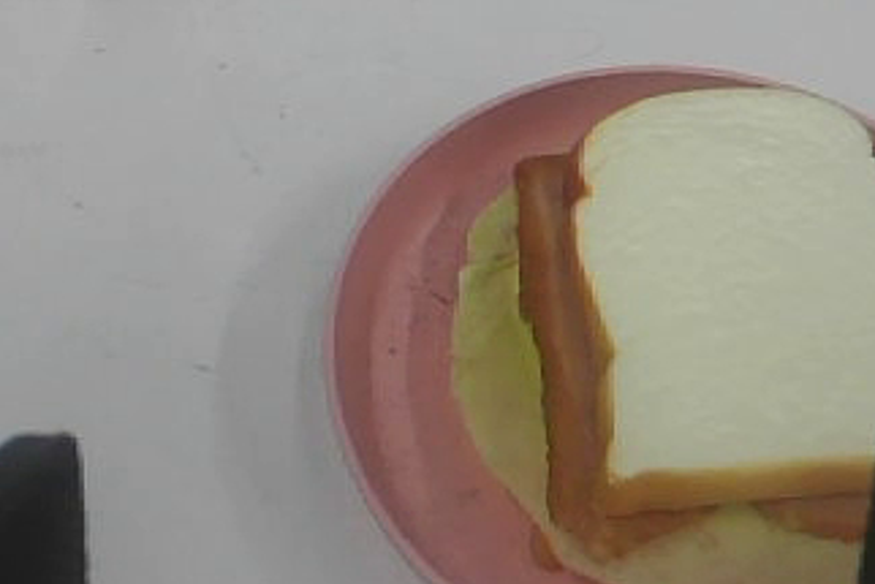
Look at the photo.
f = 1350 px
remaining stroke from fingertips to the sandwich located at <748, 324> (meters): 0.22
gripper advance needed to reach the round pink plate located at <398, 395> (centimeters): 24
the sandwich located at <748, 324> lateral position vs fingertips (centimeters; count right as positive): +8
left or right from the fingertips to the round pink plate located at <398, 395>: left
